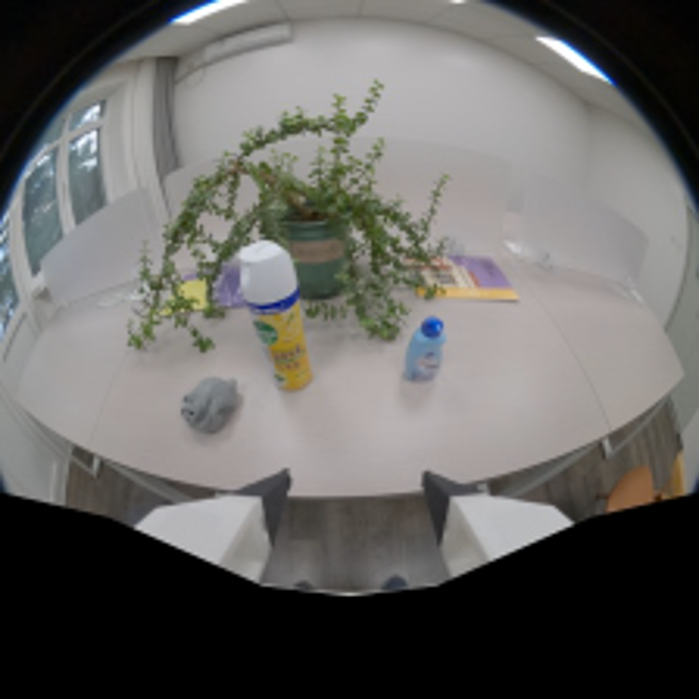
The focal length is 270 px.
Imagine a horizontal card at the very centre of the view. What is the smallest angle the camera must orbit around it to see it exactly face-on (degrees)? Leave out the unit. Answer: 43
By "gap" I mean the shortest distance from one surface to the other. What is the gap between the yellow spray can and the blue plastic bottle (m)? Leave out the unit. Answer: 0.134
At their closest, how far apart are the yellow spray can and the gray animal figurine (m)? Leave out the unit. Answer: 0.056
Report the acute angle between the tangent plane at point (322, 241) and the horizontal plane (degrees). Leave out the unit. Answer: 84
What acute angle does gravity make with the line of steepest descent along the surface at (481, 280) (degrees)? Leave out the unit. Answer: 88
